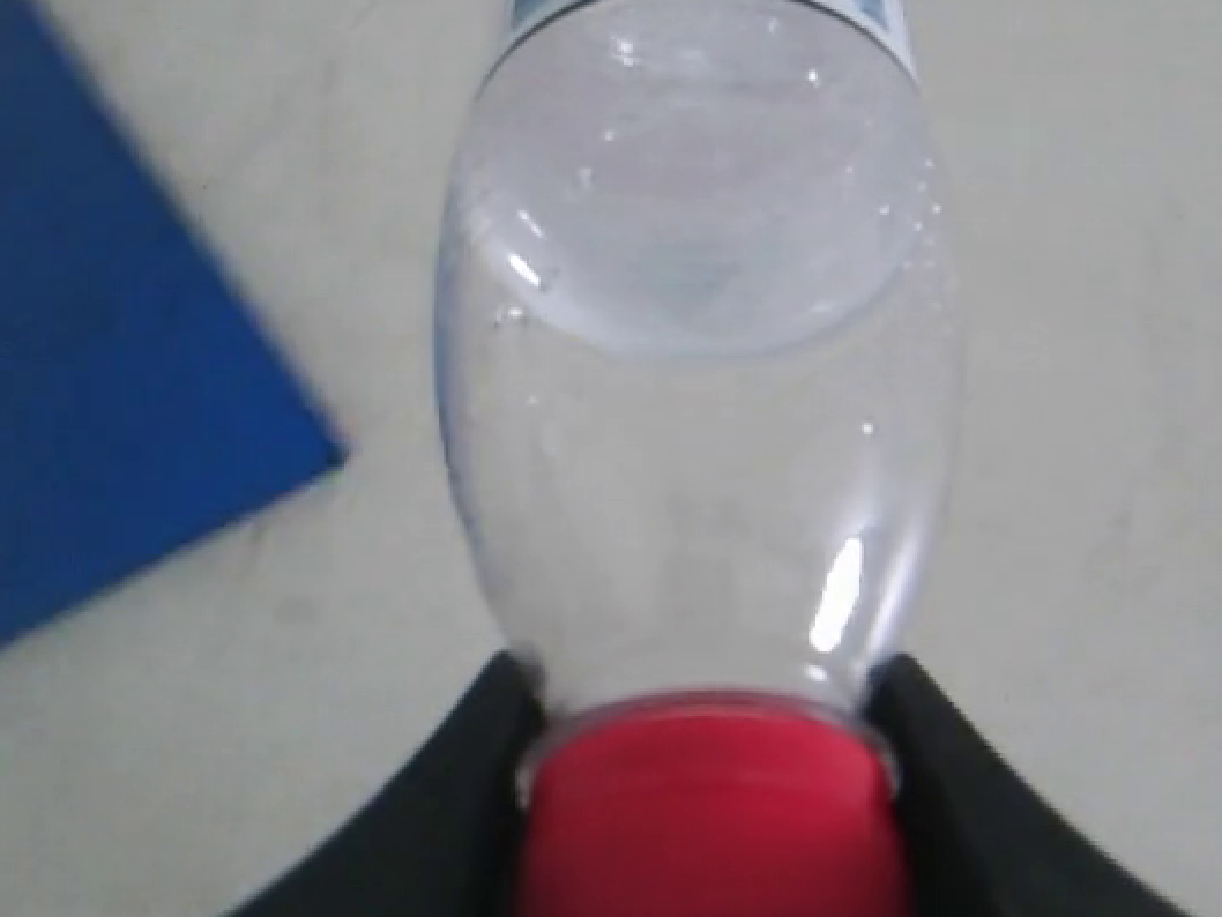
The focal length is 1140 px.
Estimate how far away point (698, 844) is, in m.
0.079
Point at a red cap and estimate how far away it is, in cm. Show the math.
Location: (712, 860)
Edge pixels: (520, 866), (904, 866)
Span in pixels = 904 - 520 = 384 px
Actual span ≈ 2.7 cm
Depth = focal length × actual span / span in pixels = 1140 × 2.7 / 384 = 8.0 cm
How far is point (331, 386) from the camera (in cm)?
33.7
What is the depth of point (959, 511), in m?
0.351
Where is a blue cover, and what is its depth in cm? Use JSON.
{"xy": [144, 421], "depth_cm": 32.8}
